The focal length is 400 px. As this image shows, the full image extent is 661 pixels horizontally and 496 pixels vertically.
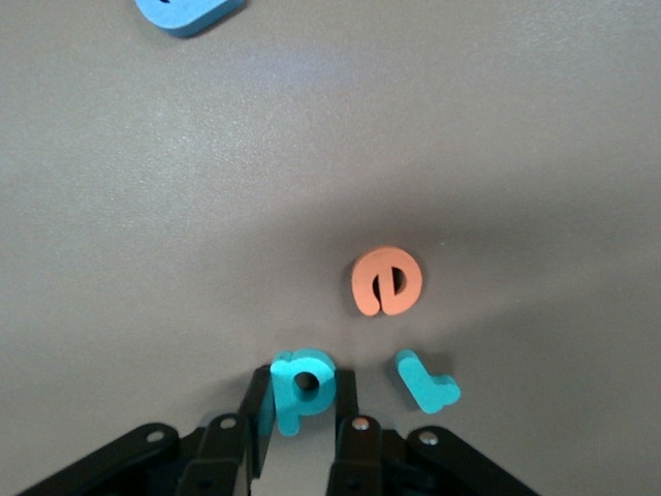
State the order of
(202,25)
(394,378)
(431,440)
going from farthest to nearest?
(394,378), (202,25), (431,440)

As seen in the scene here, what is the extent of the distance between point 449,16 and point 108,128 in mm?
129

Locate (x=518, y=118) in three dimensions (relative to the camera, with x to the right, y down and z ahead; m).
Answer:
(0.067, -0.047, 0.143)

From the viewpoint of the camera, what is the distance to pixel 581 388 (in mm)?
157

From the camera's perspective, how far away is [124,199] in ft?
0.489

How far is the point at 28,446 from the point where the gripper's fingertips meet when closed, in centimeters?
11.7

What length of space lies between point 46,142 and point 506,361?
0.634 feet

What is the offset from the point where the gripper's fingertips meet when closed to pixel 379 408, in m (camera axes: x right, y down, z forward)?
(0.029, 0.004, -0.004)

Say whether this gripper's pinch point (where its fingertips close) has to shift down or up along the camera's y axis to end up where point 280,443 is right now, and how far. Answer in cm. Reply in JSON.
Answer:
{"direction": "down", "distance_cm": 2.0}

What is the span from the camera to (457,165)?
0.478ft

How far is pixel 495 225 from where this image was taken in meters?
0.149

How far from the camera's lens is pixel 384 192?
14.8 cm

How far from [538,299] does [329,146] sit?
98 mm

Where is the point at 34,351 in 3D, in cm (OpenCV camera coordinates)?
(-11.9, 4.1, 15.8)

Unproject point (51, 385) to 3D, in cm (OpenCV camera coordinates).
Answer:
(-11.4, 5.5, 16.0)

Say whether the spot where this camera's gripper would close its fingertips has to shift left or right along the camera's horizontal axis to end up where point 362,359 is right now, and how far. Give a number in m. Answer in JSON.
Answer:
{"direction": "right", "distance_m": 0.022}

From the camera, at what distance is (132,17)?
0.459ft

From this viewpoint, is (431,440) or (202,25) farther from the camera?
(202,25)

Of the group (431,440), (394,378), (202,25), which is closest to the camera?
(431,440)

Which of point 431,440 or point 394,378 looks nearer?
point 431,440

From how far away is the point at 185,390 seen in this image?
160mm

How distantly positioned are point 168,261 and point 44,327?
0.058 m

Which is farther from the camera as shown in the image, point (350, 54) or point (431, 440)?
point (350, 54)

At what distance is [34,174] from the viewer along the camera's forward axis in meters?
0.148

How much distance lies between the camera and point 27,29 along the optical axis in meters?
0.141

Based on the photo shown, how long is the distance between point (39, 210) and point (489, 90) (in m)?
0.172

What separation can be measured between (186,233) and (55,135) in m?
0.059
